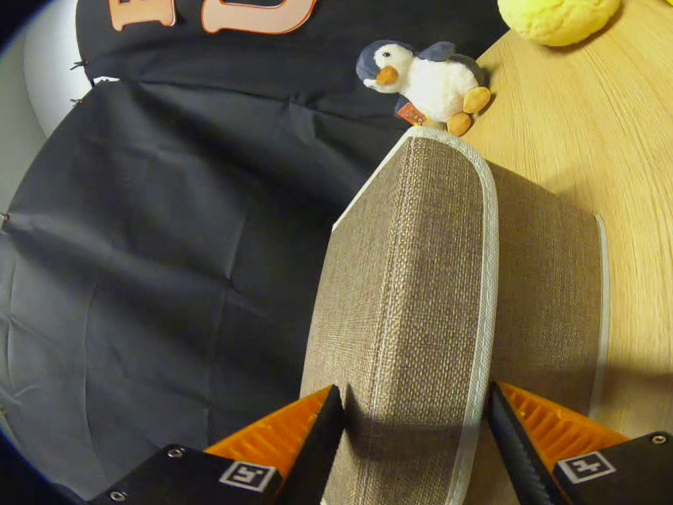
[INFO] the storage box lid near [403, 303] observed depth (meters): 0.130
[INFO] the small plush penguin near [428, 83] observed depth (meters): 0.433
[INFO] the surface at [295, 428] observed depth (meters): 0.108
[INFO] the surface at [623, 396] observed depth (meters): 0.139
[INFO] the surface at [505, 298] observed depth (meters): 0.151
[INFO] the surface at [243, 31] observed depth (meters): 0.642
